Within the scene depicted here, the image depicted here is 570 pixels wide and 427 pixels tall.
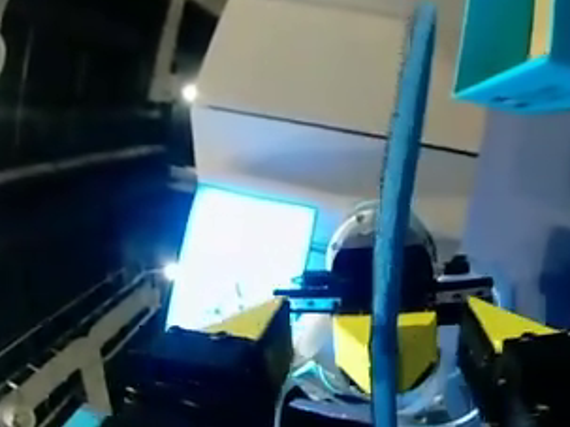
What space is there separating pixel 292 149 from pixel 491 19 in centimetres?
138.3

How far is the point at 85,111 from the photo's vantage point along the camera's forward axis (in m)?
3.836

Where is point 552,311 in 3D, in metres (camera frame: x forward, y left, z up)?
(0.432, -0.345, -0.146)

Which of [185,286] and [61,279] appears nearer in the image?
[185,286]

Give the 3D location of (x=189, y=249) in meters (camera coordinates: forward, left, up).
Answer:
(2.030, 0.505, -0.193)

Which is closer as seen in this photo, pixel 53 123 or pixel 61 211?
pixel 53 123

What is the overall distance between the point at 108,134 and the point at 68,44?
119.1 cm

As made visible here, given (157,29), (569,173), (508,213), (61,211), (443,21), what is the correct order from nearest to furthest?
(569,173) → (508,213) → (443,21) → (61,211) → (157,29)

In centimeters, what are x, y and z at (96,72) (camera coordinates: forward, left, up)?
(377.3, 211.8, 140.0)

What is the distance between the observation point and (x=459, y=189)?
1.812m

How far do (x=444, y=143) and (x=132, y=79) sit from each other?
3822mm

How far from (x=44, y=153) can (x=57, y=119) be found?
36.5 centimetres

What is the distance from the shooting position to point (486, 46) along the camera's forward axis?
593mm

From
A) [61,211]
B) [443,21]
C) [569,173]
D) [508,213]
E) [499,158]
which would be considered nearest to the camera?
[569,173]

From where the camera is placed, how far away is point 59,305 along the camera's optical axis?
4.123 meters

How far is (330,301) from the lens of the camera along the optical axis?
9.60 inches

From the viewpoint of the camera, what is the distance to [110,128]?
424.4 cm

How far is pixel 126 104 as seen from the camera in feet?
14.179

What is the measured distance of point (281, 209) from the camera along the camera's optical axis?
6.737 feet

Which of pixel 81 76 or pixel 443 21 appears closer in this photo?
pixel 443 21

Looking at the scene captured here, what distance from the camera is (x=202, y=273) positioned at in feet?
6.571

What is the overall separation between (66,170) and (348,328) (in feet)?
14.477

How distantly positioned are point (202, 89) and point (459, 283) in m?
1.885
